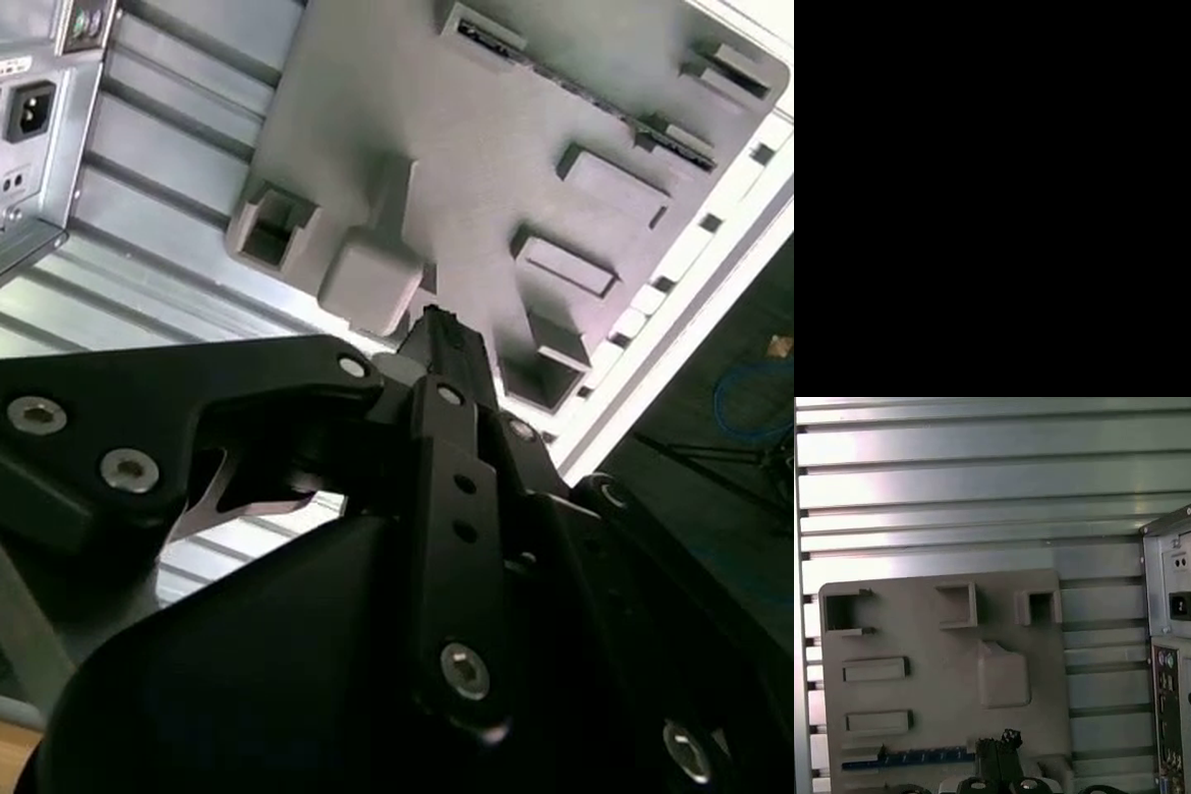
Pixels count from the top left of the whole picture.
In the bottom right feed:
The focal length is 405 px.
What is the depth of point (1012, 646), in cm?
36.6
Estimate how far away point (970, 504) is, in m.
0.375
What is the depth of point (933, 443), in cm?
37.7
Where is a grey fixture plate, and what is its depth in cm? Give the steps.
Position in the image: (943, 656)
Endpoints: (825, 697), (1066, 681)
Apparent span = √((1066 - 825)² + (697 - 681)²) = 242 px
Physical span ≈ 21.8 cm
Depth = focal length · physical span / apparent span = 405 · 21.8 / 242 = 36.5 cm
